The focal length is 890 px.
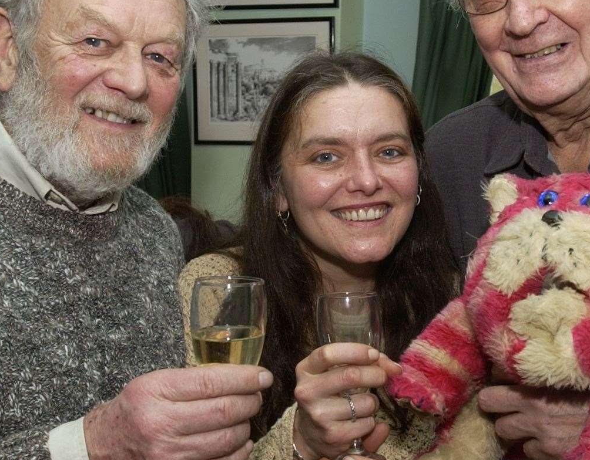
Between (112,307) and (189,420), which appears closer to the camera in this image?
(189,420)

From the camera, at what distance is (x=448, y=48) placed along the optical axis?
458cm

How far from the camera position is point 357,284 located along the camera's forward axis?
1940 mm

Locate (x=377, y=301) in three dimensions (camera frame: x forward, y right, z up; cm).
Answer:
(131, 12, -10)

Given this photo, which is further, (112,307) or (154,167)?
(154,167)

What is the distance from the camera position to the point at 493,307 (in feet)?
3.81

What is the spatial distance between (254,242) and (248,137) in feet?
9.17

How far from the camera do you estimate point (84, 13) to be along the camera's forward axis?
1.45 metres

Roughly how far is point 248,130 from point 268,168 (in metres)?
2.78

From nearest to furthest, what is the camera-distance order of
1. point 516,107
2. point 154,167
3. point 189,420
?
point 189,420, point 516,107, point 154,167

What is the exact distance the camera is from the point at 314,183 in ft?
5.87

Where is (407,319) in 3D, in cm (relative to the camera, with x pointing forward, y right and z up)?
(187, 24, -19)

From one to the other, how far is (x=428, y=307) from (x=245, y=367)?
2.59 ft

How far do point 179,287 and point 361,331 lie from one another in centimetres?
50

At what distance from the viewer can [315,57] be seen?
1952 mm

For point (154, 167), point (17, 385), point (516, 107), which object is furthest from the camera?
point (154, 167)

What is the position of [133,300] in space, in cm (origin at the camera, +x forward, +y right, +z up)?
(154, -28, -12)

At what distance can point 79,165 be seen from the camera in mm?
1461

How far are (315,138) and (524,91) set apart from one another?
0.44 metres

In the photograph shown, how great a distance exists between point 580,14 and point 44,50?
90 cm

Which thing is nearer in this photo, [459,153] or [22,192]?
[22,192]

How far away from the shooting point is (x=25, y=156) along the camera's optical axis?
1.48 m

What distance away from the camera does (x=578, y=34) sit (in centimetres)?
152
